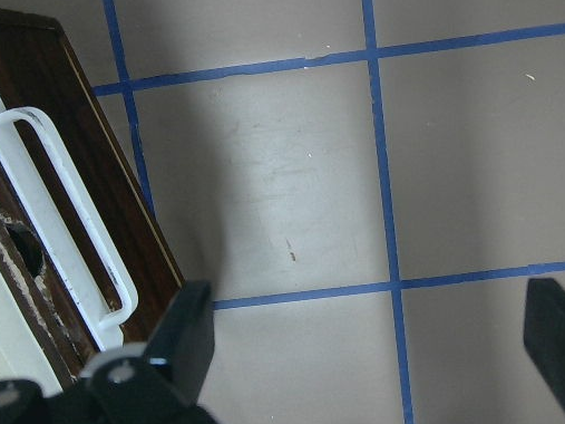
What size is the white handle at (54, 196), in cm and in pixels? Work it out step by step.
True size ≈ 16.5 cm
Edges: (9, 109), (120, 323)
Size in pixels = √((120 - 9)² + (323 - 109)²) = 241 px
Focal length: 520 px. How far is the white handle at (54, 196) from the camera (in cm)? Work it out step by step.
Distance = focal length × true size / size in pixels = 520 × 16.5 / 241 = 35.6 cm
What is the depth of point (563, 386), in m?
0.122
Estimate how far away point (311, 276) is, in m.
0.542
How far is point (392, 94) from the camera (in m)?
0.503
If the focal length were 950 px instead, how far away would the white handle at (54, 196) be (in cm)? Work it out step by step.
Distance = focal length × true size / size in pixels = 950 × 16.5 / 241 = 65.0 cm
